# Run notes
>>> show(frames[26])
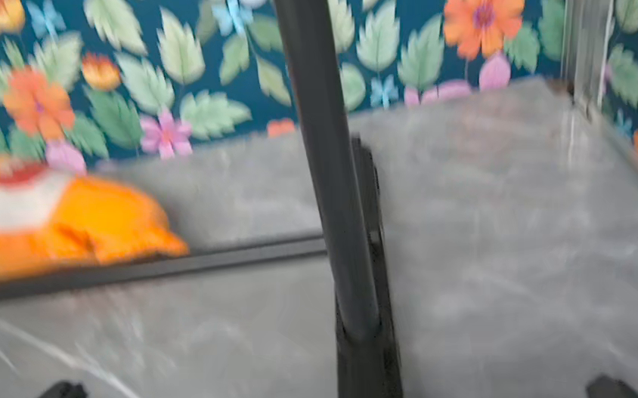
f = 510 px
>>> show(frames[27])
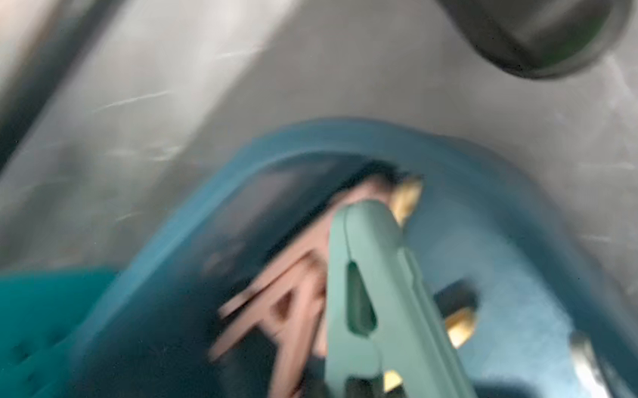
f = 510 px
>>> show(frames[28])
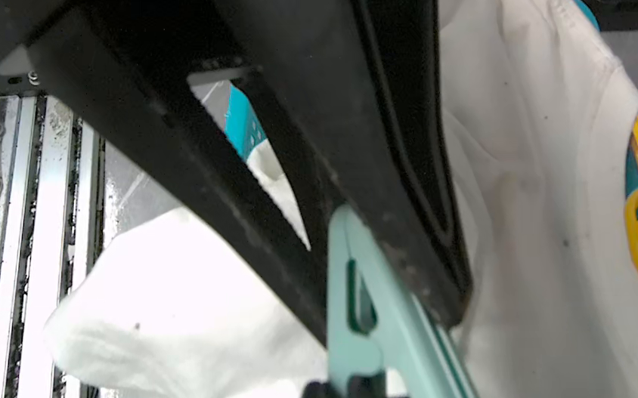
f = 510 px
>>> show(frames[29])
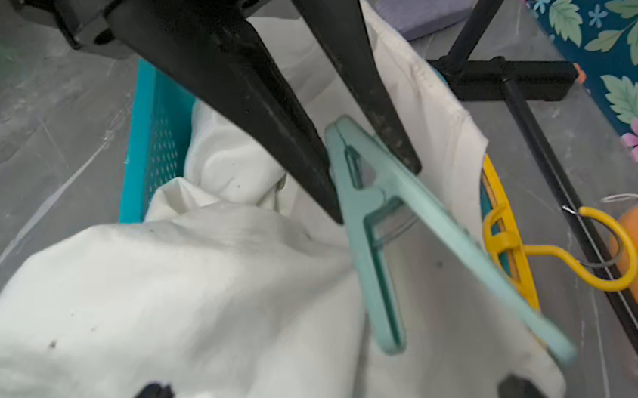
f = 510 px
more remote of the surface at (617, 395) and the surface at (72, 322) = The surface at (617, 395)
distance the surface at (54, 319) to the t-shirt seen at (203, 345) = 62 millimetres
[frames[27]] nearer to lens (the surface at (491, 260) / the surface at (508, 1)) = The surface at (508, 1)
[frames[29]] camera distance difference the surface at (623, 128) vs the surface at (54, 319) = 464 millimetres
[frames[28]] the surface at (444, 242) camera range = 99 millimetres
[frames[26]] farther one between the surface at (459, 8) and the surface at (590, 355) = The surface at (459, 8)
